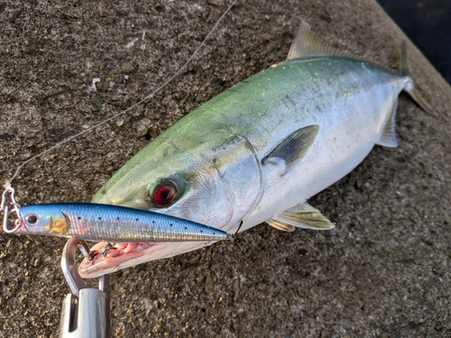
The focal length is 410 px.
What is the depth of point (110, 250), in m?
0.243
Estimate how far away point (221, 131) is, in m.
0.277
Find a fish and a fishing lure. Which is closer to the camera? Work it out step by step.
Fish: pixel (263, 147), depth: about 28.3 cm
Fishing lure: pixel (110, 224), depth: about 21.6 cm
Comparison: 21.6 < 28.3
Closer: fishing lure
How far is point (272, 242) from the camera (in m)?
0.349
